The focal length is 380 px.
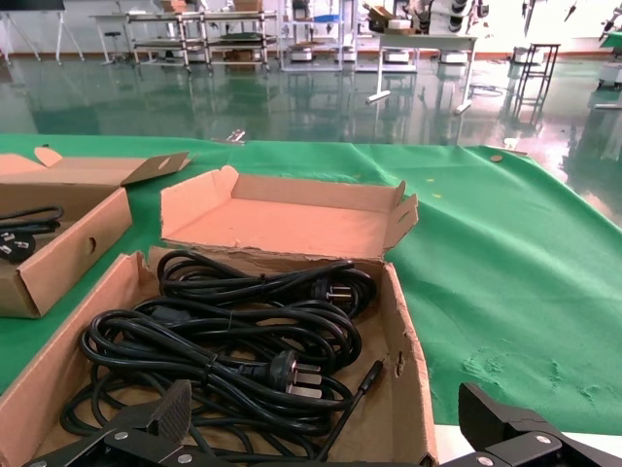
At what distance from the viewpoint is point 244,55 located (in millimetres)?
4508

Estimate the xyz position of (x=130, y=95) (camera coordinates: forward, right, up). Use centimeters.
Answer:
(371.1, -179.0, 137.1)

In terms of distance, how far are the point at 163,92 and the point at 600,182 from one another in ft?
11.998

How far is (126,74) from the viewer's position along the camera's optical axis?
4.469 metres

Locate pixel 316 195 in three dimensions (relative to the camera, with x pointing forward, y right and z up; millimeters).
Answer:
(511, 4, 54)

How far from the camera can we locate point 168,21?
457.9 centimetres

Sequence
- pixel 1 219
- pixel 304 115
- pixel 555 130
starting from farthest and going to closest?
pixel 304 115, pixel 555 130, pixel 1 219

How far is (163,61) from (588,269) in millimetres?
5498

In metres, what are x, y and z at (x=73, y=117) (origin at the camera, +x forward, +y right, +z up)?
(3.197, -2.033, 1.003)

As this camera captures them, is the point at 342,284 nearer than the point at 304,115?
Yes

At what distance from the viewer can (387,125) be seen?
111.06 inches

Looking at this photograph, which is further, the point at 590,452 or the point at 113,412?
the point at 113,412

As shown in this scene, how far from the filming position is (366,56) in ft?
14.506

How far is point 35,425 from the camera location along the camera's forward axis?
23.4 centimetres

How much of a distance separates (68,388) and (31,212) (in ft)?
0.898

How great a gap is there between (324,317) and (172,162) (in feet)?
1.242

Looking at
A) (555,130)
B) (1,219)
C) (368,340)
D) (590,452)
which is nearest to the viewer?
(590,452)

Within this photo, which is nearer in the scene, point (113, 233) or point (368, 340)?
point (368, 340)

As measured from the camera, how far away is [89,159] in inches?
26.13

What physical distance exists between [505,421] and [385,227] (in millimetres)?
332

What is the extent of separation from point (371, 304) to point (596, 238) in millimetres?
296

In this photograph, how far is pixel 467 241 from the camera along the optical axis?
43.0 cm

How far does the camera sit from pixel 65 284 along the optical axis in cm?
36.7
